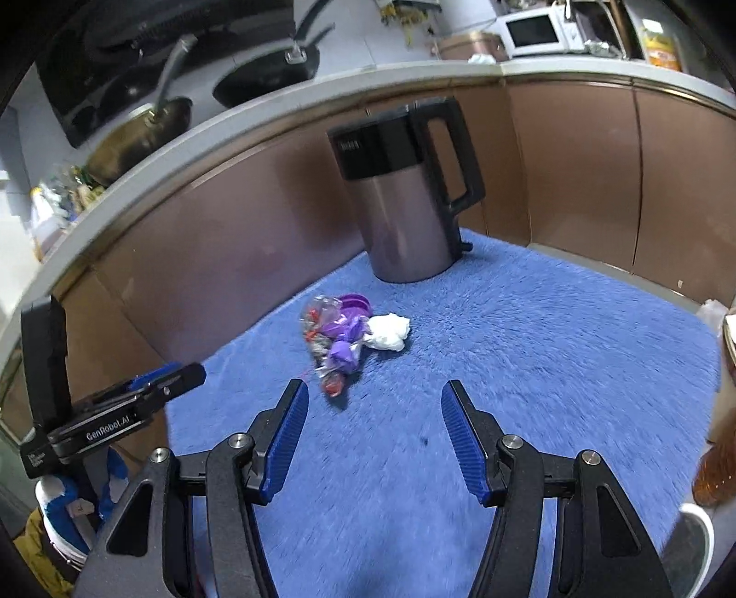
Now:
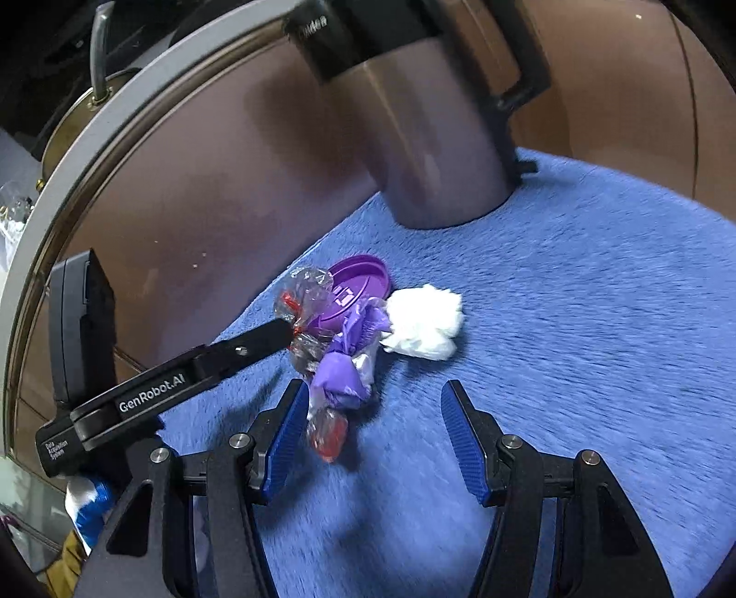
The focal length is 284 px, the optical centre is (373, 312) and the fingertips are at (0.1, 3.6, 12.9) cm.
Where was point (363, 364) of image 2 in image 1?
[355, 348]
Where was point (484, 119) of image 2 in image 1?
[440, 215]
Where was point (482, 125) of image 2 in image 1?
[438, 218]
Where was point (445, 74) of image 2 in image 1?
[421, 186]
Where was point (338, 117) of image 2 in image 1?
[350, 201]
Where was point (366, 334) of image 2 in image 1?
[358, 333]
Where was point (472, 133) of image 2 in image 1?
[431, 222]
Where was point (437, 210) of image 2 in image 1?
[403, 270]
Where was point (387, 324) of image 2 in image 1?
[368, 330]
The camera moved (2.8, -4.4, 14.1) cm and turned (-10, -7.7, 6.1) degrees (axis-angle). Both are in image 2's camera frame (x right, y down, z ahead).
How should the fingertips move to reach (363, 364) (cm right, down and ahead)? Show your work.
Match in image 1: (355, 348)
Lens distortion: small
Without the rotation = (355, 348) rotated by (10, 7.7, -6.1) degrees = (395, 298)
Disparity in y = 298 - 364 = -66 px
Pixels from centre = 298 - 312 = -14 px
Depth = (focal length * move down - pixels from centre * move ahead) / disparity = (284 * (-4.4) - (-14) * 14.1) / (-66) = (-1249.6 - (-197.4)) / (-66) = -1052.2 / (-66) = 15.9 cm
Right of the camera = (x - centre x) * depth / focal length = (363 - 373) * 15.9 / 284 = -0.6 cm
Down from the camera = (y - centre y) * depth / focal length = (364 - 312) * 15.9 / 284 = 2.9 cm
Offset = (right, down, depth) - fingertips = (-0.6, 2.9, 15.9) - (0.1, 3.6, 12.9) = (-0.7, -0.7, 3.0) cm
Is that point where the fingertips would close? no
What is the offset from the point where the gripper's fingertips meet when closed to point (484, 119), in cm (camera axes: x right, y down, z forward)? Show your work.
Match in image 1: (440, 215)
Lens distortion: too large to triangulate
Depth: about 17.9 cm
Right of the camera: about 9.0 cm
Down from the camera: about -15.7 cm
Offset = (right, down, depth) - fingertips = (9.0, -15.7, 17.9) - (0.1, 3.6, 12.9) = (8.9, -19.3, 5.0) cm
Is that point where the fingertips would close? no
